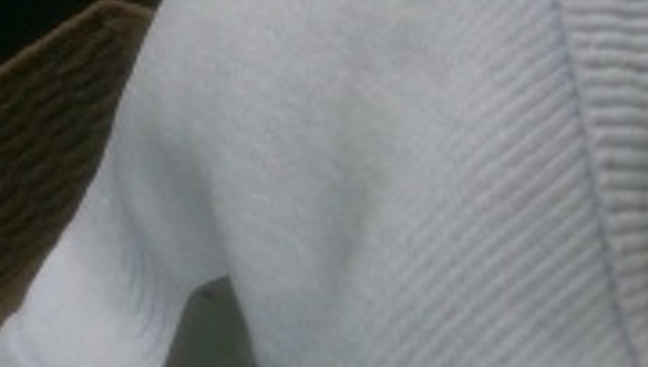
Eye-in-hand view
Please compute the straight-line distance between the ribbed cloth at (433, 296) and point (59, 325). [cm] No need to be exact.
11 centimetres.
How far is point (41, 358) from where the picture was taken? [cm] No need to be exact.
15 centimetres.
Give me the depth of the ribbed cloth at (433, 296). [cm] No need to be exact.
6 centimetres.
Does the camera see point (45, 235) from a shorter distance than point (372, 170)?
No.
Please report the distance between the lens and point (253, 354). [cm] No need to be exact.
9 centimetres.
